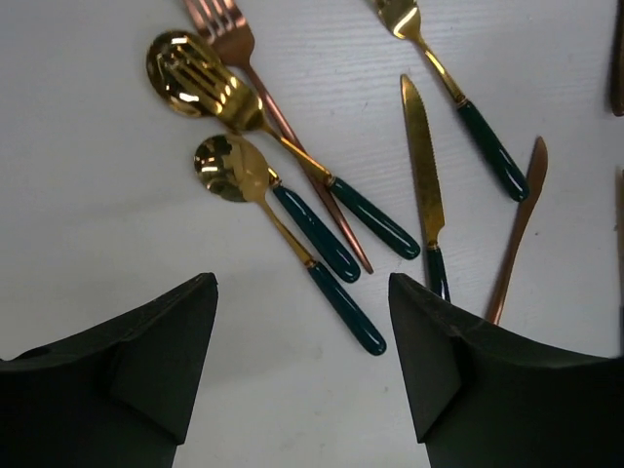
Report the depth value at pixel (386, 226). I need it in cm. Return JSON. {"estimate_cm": 25.2}
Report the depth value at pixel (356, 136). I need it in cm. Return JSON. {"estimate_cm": 24.4}
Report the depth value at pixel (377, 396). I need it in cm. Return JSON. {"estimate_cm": 29.3}
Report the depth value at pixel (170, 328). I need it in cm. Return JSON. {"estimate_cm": 10.6}
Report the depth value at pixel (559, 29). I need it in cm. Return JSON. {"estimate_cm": 25.1}
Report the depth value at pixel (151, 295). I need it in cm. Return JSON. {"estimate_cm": 24.5}
